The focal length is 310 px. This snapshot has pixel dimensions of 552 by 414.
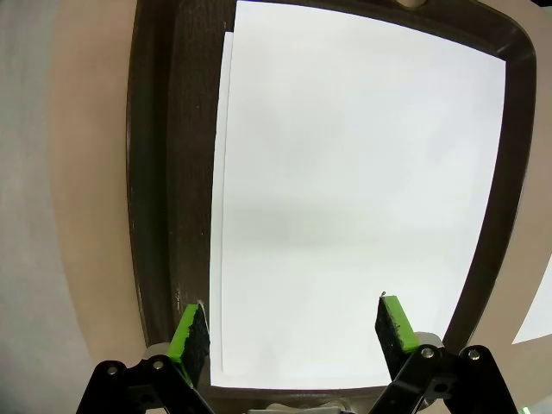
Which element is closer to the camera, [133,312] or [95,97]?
[95,97]

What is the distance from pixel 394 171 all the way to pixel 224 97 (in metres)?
0.126

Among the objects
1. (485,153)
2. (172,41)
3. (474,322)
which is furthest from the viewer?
(474,322)

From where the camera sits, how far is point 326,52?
181 millimetres

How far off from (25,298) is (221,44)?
312 millimetres

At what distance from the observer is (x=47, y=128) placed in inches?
7.70

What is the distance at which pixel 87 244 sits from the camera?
0.224 meters

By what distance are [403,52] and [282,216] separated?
0.471ft

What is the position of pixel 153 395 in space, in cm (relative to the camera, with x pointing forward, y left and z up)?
(9.1, 4.3, -6.6)

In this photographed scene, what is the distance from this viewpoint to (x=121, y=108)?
19.3cm

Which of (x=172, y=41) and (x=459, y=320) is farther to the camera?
(x=459, y=320)

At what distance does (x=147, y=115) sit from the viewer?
0.590 ft

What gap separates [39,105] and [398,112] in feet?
0.909

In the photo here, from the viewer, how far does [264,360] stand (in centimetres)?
25.6

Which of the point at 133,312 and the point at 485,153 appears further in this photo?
the point at 133,312

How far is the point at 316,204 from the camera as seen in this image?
0.700ft

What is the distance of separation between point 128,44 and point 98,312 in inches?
8.96

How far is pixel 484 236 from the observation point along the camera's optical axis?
224 mm

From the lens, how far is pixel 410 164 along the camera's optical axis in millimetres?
207

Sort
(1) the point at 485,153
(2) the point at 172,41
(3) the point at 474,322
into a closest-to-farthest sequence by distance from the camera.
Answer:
(2) the point at 172,41 < (1) the point at 485,153 < (3) the point at 474,322

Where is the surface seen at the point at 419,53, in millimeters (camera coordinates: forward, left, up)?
(183, -101, 109)

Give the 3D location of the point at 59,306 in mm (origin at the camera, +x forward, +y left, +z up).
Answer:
(247, 213, -96)

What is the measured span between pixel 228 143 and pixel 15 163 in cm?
19.9
